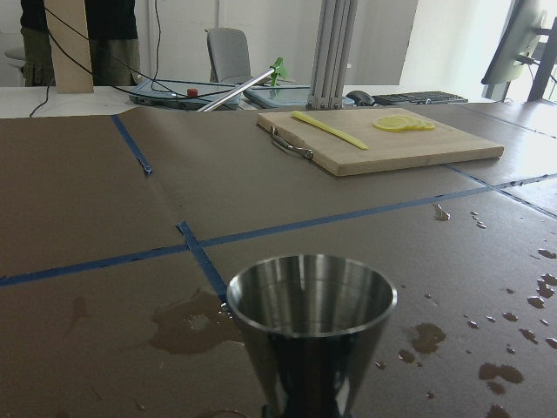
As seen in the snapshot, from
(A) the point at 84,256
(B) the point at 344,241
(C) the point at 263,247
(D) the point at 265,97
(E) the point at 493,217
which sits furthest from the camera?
(D) the point at 265,97

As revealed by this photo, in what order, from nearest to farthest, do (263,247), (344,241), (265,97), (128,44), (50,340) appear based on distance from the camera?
(50,340) < (263,247) < (344,241) < (265,97) < (128,44)

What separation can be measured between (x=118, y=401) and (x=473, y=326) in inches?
9.20

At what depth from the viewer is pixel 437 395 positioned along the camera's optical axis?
230 mm

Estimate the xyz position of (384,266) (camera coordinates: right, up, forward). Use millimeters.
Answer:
(89, -47, 341)

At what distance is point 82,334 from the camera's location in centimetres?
24.5

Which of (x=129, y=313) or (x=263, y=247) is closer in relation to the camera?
(x=129, y=313)

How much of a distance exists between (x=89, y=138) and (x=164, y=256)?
0.304 meters

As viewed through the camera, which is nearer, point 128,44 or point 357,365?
point 357,365

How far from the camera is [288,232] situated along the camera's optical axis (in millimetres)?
377

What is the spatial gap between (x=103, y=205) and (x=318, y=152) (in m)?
0.274

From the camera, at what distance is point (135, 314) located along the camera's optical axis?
0.264 meters

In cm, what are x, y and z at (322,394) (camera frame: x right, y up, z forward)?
(1.7, -7.2, 15.8)

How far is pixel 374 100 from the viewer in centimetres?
137.8

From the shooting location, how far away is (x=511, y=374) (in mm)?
250

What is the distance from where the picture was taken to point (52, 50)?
105.7cm

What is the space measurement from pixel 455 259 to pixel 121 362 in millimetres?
284

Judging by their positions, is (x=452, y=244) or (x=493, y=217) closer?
(x=452, y=244)

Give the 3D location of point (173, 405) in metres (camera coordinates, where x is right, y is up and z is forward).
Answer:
(-0.054, -0.100, 0.209)

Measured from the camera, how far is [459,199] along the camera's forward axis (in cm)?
48.3

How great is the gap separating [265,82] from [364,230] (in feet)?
3.330

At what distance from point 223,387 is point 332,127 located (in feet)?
1.605

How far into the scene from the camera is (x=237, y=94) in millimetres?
1107
